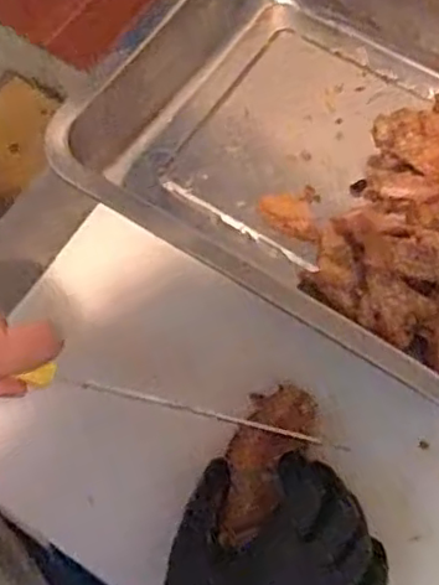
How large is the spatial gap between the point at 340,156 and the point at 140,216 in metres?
0.158

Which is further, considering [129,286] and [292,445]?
[129,286]

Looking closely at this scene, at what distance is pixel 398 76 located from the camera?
57.8 cm

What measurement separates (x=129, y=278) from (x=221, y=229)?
0.246 feet

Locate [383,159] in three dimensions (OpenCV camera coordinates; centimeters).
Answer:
(12.5, -10.2, 55.1)

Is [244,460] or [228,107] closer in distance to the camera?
[244,460]

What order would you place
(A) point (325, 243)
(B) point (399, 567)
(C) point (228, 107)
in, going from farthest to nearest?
(C) point (228, 107) → (A) point (325, 243) → (B) point (399, 567)

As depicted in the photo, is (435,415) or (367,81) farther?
(367,81)

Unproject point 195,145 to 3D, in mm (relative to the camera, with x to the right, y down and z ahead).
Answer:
(-18, -113, 567)

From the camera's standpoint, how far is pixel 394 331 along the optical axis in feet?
1.606

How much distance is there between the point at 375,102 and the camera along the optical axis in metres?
0.573

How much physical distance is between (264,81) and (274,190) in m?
0.096

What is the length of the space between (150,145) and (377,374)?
0.239 meters

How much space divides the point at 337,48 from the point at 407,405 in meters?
0.296

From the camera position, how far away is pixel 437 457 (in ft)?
1.561

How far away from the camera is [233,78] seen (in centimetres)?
58.3

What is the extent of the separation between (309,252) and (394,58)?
0.188 metres

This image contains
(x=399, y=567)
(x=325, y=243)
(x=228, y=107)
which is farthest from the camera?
(x=228, y=107)

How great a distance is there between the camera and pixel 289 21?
59.8 cm

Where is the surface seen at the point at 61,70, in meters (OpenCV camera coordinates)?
(-0.264, -0.378, 1.274)

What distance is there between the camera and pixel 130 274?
0.553 meters

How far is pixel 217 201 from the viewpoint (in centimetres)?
55.4

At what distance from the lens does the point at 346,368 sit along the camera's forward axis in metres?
0.495
